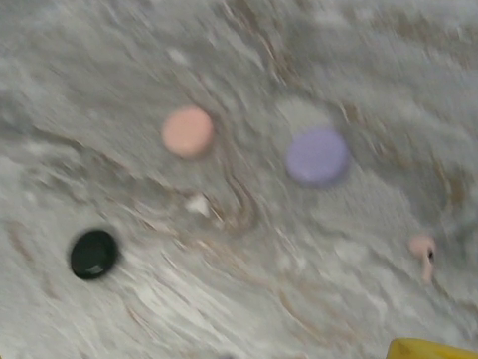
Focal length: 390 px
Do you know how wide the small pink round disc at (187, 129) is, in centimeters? ~4.9 centimeters.
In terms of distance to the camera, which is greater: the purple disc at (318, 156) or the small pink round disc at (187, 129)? The small pink round disc.
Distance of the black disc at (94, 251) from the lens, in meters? ~0.354 meters.
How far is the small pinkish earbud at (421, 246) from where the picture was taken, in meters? ~0.268 meters.
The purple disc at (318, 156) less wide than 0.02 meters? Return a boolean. False
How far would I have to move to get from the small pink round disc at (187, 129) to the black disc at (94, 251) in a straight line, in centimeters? ~14.0 centimeters.
